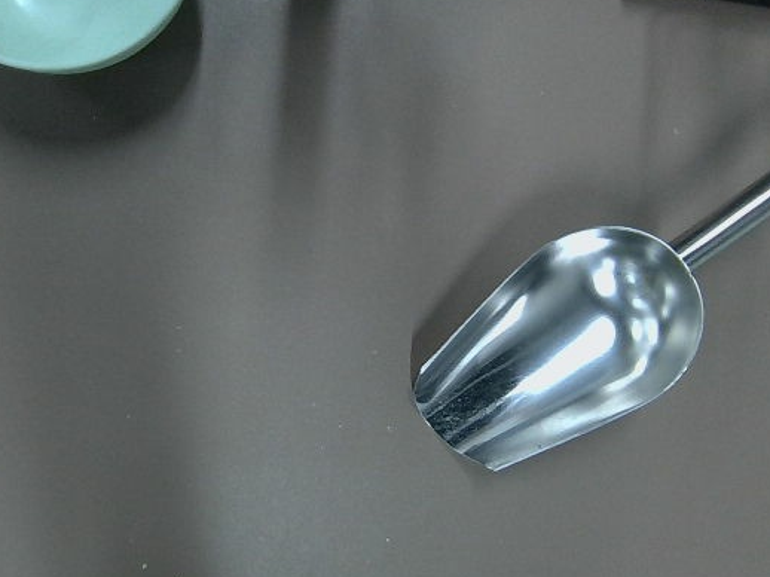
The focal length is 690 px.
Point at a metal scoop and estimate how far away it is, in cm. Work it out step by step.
Location: (590, 330)
Endpoints: (578, 232), (658, 395)
Apparent size = sqrt((658 - 578)^2 + (395 - 232)^2) = 182 px
Actual size: about 9.4 cm
Distance from the camera = focal length * actual size / apparent size = 690 * 9.4 / 182 = 35.6 cm
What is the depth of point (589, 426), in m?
0.367
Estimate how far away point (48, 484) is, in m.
0.369
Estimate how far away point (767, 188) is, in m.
0.337
